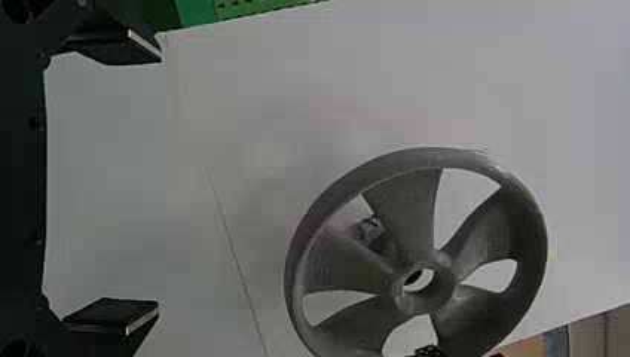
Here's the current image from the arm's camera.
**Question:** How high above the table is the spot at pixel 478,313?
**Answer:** 111mm

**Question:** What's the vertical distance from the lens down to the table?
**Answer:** 418mm

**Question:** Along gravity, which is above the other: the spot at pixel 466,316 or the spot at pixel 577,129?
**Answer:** The spot at pixel 466,316

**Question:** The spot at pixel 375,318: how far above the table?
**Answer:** 106mm

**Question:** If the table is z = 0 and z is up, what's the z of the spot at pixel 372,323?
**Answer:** 104mm

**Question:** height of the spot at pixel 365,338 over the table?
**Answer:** 100mm

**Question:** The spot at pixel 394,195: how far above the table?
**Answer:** 130mm

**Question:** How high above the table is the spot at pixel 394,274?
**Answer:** 128mm

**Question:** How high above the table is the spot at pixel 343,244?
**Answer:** 109mm

